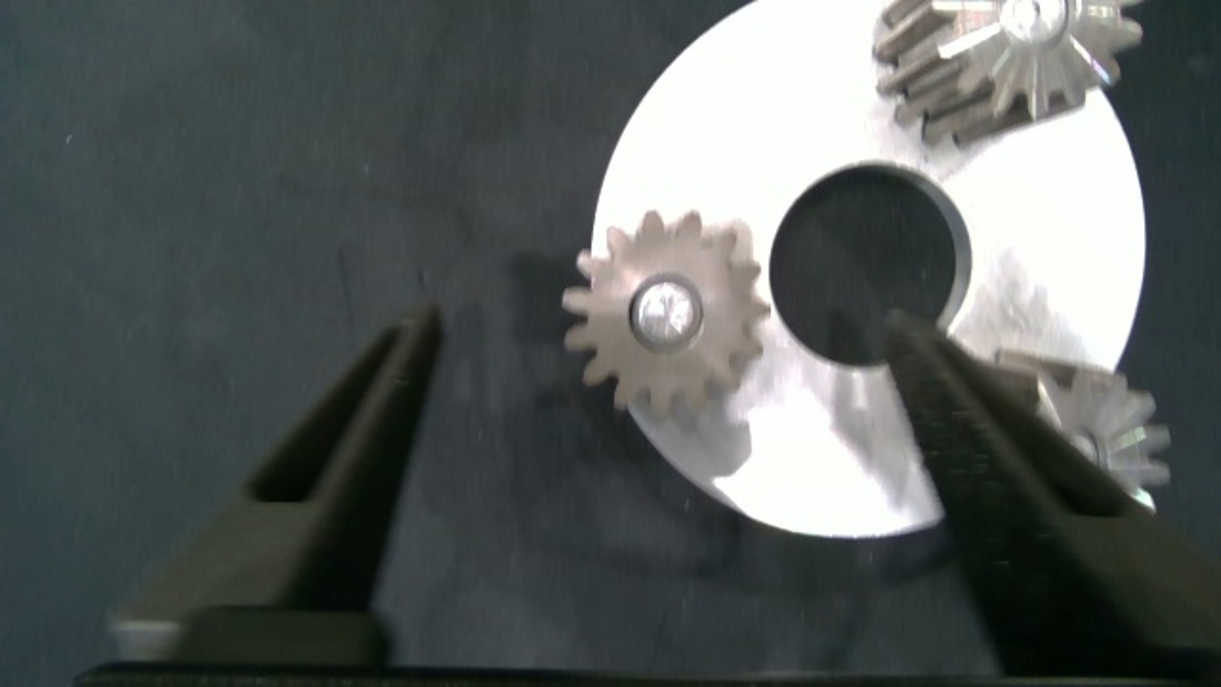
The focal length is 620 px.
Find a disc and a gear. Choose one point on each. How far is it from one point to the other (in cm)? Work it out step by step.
Disc: at (765, 115), depth ≈ 14.7 cm
Gear: at (672, 308), depth ≈ 12.9 cm
Offset across the image ≈ 5.3 cm
Depth offset = 14.7 − 12.9 = 1.8 cm
Straight-line distance = √(offset across the image² + depth offset²) = √(5.3² + 1.8²) = 5.6 cm
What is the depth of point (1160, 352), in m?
0.162
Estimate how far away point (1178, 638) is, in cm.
6.3
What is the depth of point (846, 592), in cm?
17.0
